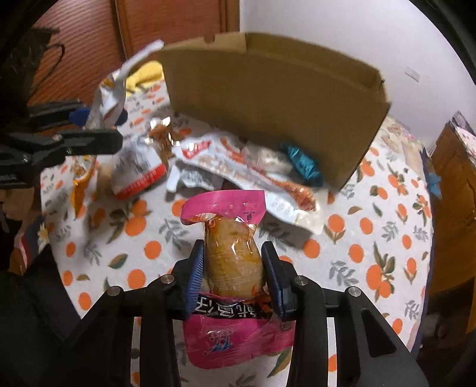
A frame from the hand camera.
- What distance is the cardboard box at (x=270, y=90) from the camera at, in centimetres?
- Roughly 16.0 cm.
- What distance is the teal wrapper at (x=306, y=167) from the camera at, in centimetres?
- Roughly 18.1 cm.
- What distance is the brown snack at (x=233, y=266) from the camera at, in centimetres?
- Roughly 8.9 cm.
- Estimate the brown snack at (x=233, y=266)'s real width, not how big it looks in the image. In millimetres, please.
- Around 30 mm across.
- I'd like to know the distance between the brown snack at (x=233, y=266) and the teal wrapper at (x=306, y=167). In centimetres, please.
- The distance is about 13.7 cm.
